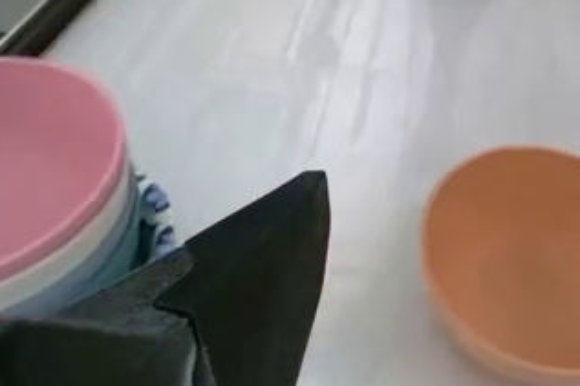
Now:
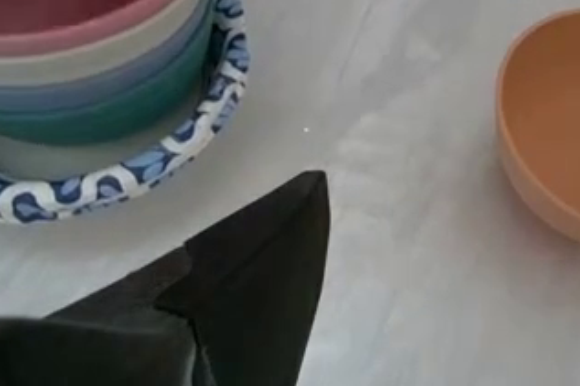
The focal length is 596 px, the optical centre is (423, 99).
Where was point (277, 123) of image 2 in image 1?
hidden
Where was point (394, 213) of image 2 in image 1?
[342, 380]
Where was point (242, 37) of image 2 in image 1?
[170, 231]
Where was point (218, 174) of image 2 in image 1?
hidden
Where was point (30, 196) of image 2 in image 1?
out of view
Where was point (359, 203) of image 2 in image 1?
[306, 377]
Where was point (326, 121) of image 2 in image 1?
hidden
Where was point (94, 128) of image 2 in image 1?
hidden
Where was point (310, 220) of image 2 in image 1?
on the gripper
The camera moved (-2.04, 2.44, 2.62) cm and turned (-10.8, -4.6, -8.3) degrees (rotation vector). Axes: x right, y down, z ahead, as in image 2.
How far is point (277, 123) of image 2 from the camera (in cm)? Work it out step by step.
In image 1: hidden, so can't triangulate
Depth ≈ 38.4 cm
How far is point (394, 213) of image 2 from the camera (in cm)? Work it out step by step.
In image 1: (342, 380)
Lens distortion: small
With the camera's turn undone = (342, 380) rotated by (10.8, 4.6, 8.3) degrees = (365, 241)
Shift in x = 365 - 394 = -29 px
Pixels from centre = 365 - 423 = -58 px
Depth = (focal length × move right - pixels from centre × move ahead) / shift = (596 × (-2.04) - (-58) × 2.62) / (-29) = (-1215.84 - (-151.96)) / (-29) = -1063.88 / (-29) = 36.7 cm
